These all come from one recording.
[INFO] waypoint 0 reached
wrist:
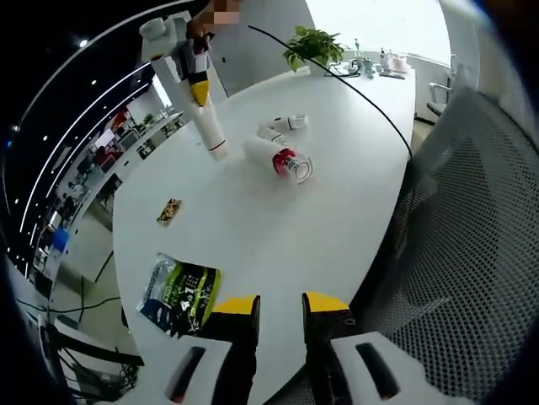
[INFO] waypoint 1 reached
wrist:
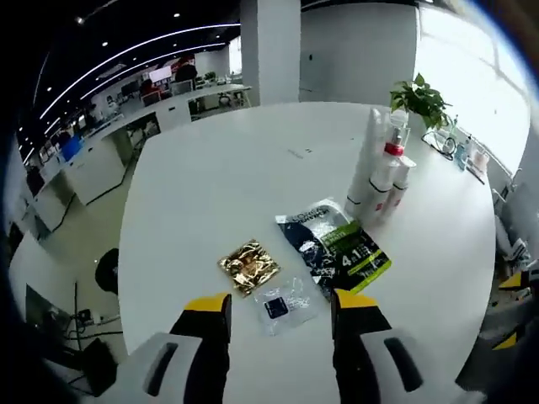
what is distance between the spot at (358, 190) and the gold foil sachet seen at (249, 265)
0.187 metres
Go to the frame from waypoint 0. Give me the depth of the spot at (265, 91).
0.832 metres
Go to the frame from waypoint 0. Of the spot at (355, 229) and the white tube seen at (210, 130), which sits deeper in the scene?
The white tube seen at (210, 130)
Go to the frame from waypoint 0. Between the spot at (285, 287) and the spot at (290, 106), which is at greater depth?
The spot at (290, 106)
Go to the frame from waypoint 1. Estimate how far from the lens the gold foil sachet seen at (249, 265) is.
0.222 metres
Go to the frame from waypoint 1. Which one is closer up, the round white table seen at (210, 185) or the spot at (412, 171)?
The round white table seen at (210, 185)
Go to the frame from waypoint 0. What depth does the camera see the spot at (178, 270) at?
0.227 metres
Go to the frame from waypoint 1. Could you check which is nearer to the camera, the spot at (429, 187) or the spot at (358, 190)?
The spot at (358, 190)
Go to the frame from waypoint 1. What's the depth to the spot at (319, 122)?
0.616 metres
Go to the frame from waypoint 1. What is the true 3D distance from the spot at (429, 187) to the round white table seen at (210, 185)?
0.556 metres
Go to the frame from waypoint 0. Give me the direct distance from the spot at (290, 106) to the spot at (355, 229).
0.492 metres
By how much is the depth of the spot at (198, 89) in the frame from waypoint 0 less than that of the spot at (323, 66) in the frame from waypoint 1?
1.921 metres
